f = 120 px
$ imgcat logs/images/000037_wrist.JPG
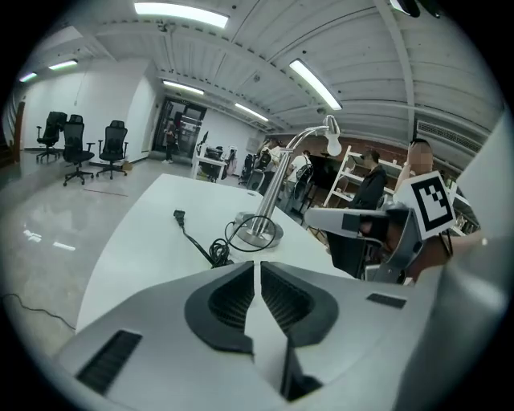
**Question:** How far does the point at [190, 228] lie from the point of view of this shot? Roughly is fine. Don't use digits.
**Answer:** Twenty-six centimetres

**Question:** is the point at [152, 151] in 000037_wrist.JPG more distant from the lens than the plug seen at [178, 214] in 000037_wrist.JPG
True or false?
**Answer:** True

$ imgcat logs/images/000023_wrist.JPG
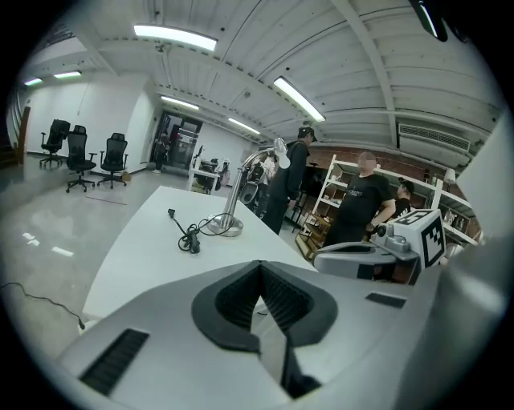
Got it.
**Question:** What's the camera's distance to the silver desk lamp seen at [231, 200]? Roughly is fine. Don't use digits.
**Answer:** Forty-four centimetres

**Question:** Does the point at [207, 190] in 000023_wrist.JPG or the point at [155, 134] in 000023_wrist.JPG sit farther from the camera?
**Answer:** The point at [155, 134] in 000023_wrist.JPG

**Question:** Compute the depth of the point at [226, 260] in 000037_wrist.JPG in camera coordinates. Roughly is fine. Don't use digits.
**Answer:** Nineteen centimetres

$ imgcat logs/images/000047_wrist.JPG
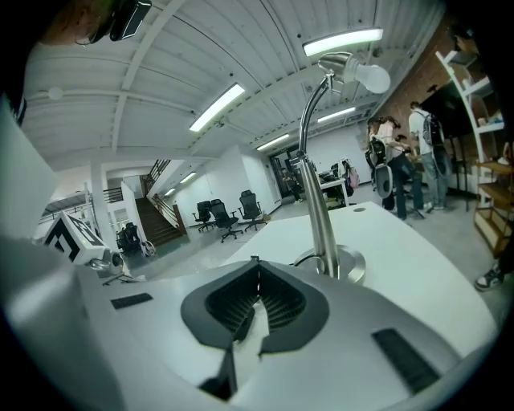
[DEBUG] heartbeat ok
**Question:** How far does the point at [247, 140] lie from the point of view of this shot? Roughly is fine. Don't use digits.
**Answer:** Three hundred eighty-seven centimetres

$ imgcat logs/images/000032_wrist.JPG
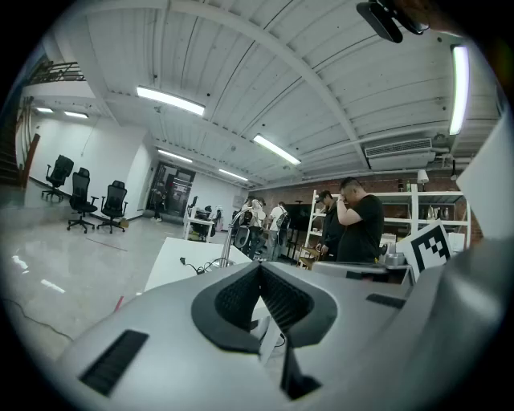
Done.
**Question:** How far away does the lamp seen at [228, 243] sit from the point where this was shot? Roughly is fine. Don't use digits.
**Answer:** Sixty-one centimetres

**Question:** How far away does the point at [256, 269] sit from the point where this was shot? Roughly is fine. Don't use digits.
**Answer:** Ten centimetres

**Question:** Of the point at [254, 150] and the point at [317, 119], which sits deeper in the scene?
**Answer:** The point at [254, 150]

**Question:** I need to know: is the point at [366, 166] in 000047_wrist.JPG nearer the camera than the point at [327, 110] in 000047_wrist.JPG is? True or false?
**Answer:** False

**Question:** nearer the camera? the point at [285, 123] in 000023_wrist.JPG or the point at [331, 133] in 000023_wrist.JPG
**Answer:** The point at [331, 133] in 000023_wrist.JPG

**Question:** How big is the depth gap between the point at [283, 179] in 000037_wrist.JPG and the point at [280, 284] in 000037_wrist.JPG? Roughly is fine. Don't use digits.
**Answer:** Twenty-two centimetres

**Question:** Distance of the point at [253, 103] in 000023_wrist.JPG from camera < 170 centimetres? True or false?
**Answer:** False

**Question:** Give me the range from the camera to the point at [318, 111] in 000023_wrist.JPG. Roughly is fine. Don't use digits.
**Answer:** One hundred sixty-seven centimetres

